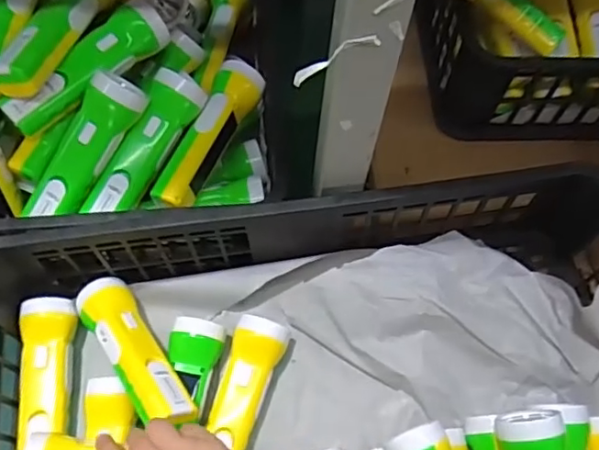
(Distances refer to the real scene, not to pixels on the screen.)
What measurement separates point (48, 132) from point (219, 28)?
0.250 m

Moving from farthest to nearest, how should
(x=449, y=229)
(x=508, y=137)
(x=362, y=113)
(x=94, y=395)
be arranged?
(x=508, y=137) → (x=449, y=229) → (x=94, y=395) → (x=362, y=113)

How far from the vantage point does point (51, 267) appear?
61.6 centimetres

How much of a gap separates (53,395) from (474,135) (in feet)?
1.835

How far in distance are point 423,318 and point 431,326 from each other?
0.012m

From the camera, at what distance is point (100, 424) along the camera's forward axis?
547 millimetres

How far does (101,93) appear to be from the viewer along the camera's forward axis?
21.26 inches

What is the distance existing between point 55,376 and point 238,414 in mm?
183

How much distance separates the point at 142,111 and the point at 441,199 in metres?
0.297

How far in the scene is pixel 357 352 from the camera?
1.937 ft

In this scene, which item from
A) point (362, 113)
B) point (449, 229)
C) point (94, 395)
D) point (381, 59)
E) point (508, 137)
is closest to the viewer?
point (381, 59)

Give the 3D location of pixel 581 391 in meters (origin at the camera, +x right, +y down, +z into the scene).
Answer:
(0.277, 0.164, 0.583)

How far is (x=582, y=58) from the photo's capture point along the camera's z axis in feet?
2.189

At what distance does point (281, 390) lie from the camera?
0.591 meters

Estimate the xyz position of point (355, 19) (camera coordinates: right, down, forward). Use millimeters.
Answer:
(35, -127, 368)

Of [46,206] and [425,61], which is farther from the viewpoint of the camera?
[425,61]

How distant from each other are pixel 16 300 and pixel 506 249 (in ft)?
1.716

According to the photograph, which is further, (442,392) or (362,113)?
(442,392)

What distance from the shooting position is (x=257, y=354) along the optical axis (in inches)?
22.38

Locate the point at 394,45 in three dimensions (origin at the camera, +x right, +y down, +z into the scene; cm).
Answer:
(6.3, -11.8, 38.9)

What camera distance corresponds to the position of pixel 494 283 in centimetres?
59.6

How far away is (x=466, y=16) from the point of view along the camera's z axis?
0.674 metres
